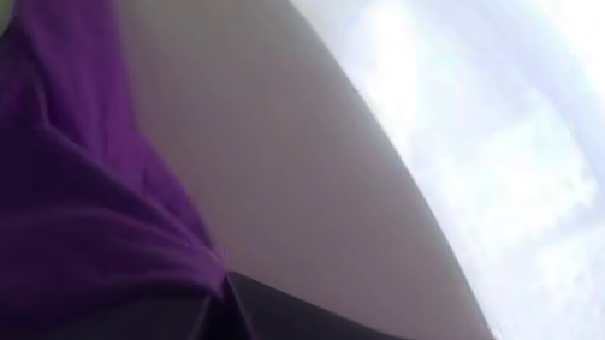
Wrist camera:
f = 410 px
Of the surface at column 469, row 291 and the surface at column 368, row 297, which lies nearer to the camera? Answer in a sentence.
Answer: Depth-wise, of the surface at column 469, row 291 and the surface at column 368, row 297, the nearer is the surface at column 368, row 297.
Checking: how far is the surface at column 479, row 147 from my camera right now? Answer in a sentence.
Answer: In camera coordinates, the surface at column 479, row 147 has a depth of 61.3 cm.
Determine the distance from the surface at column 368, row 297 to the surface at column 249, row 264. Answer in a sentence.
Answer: Measured point to point, the surface at column 368, row 297 and the surface at column 249, row 264 are 12.2 cm apart.
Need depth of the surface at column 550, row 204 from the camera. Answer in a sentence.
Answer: The picture puts the surface at column 550, row 204 at a depth of 54.2 cm.
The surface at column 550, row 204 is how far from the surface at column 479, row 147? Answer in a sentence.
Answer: The real-world distance between the surface at column 479, row 147 and the surface at column 550, row 204 is approximately 14.7 cm.
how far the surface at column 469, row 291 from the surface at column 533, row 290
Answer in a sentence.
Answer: The real-world distance between the surface at column 469, row 291 and the surface at column 533, row 290 is approximately 22.3 cm.
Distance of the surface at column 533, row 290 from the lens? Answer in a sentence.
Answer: The surface at column 533, row 290 has a depth from the camera of 57.2 cm.
